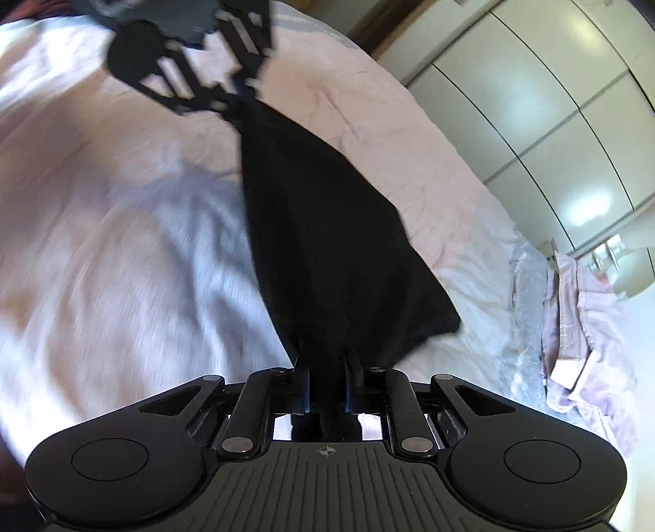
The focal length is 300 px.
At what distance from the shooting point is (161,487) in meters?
0.04

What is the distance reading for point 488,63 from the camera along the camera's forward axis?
1220mm

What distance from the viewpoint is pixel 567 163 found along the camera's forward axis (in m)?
1.27

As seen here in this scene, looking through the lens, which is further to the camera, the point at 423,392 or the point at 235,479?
the point at 423,392

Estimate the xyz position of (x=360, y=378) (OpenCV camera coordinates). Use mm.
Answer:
(13, 31, 98)

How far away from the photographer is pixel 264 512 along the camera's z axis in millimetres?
40

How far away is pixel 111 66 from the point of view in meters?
0.12

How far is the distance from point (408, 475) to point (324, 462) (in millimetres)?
17

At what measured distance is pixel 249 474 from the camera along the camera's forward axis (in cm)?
4.9

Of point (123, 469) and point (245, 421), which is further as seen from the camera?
point (245, 421)

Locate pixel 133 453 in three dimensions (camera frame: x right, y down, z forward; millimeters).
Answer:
(-40, 36, 48)

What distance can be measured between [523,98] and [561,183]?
1.842 ft

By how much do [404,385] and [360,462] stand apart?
0.04 m

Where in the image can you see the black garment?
[327, 246]

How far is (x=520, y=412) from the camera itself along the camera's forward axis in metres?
0.06

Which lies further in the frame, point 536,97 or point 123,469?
point 536,97

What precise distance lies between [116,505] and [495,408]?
92mm

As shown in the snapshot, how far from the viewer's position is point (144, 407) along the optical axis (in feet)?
0.22
